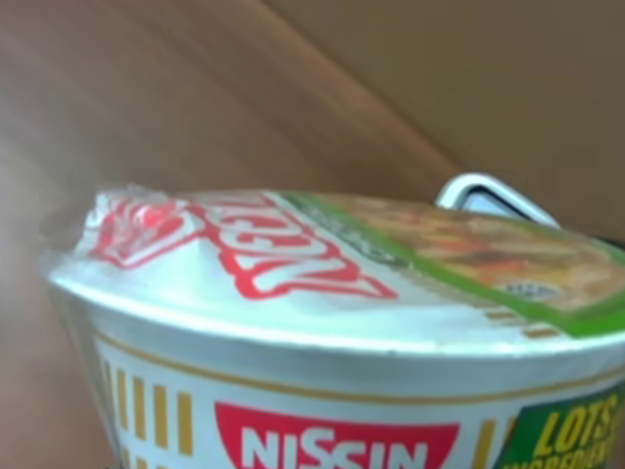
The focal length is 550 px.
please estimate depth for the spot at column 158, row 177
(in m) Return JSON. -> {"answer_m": 0.384}
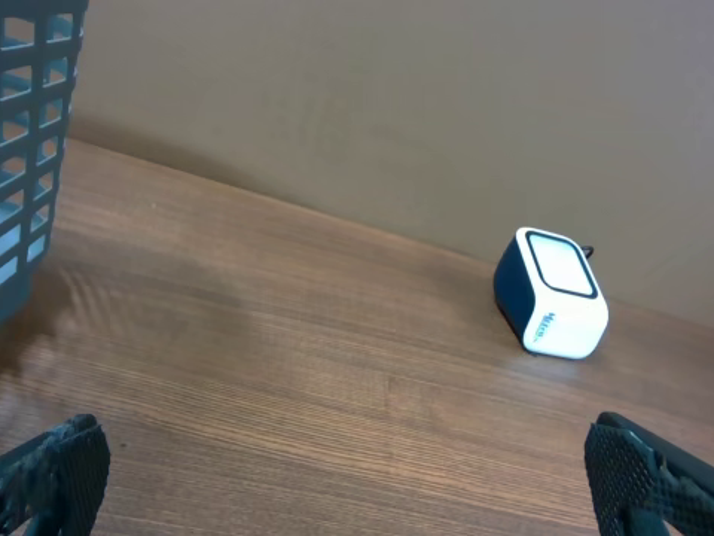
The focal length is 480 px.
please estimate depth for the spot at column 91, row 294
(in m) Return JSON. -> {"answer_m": 0.363}
